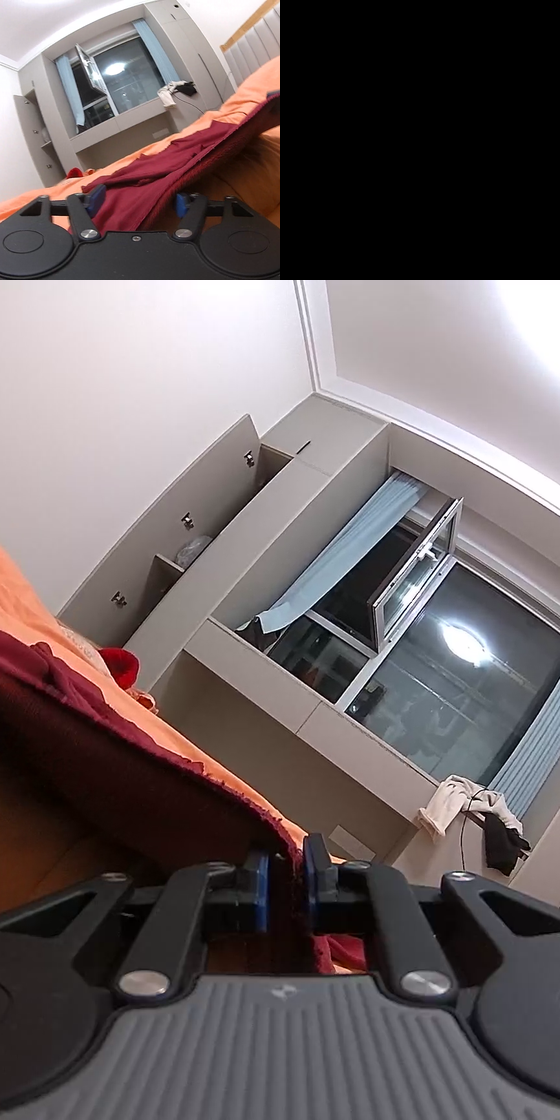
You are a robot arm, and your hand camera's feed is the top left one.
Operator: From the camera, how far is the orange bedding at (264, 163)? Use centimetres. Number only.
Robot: 15.4
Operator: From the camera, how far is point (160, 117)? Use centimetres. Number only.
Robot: 253.2
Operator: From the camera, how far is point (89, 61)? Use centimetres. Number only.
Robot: 246.7
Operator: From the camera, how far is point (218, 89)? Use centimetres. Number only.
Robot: 195.1
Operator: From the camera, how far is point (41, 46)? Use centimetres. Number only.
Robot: 202.0
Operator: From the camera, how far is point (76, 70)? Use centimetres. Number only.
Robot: 268.5
